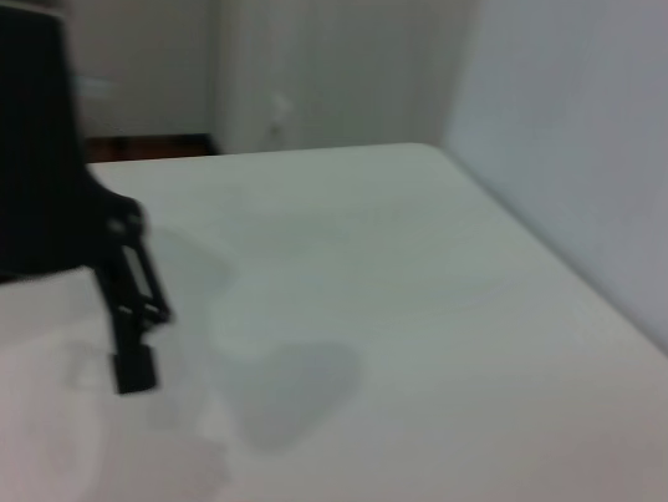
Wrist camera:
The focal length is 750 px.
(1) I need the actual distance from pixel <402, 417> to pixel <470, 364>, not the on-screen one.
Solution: Around 7.5 cm, point to point.
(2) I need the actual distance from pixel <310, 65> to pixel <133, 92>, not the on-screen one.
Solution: Around 53.6 cm, point to point.
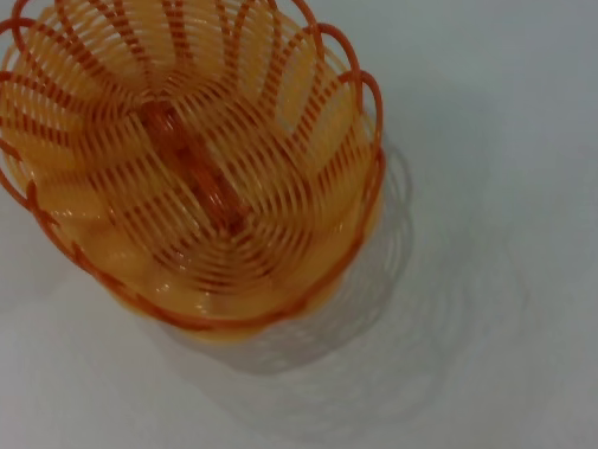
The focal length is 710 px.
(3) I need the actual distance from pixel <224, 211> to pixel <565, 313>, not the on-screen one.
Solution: Around 13.8 cm, point to point.
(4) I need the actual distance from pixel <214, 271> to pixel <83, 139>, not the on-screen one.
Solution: Around 8.0 cm, point to point.
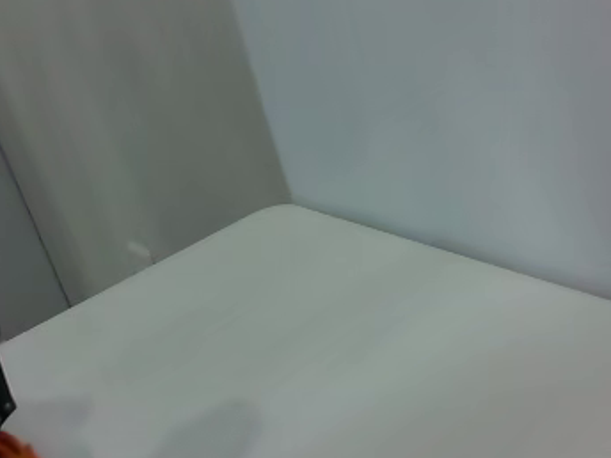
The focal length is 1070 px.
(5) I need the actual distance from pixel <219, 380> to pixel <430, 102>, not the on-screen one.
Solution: Around 22.0 cm, point to point.
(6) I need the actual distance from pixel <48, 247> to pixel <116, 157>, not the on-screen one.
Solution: Around 44.2 cm, point to point.
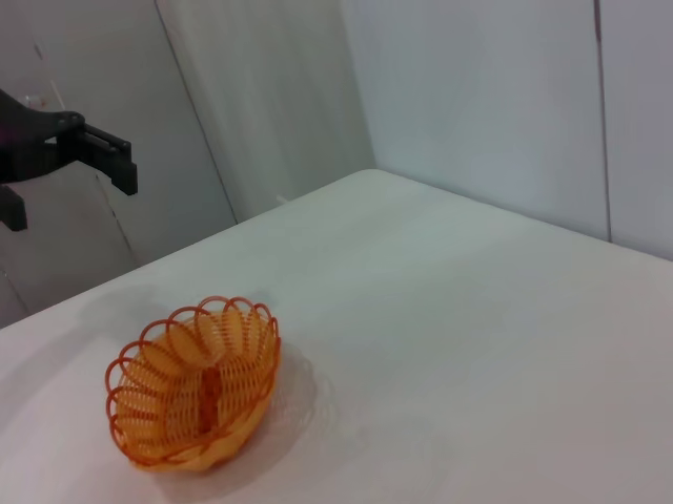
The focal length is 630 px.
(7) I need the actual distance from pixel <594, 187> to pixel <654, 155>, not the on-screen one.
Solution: Around 7.5 cm, point to point.
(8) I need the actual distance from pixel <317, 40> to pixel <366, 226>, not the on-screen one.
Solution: Around 49.1 cm, point to point.
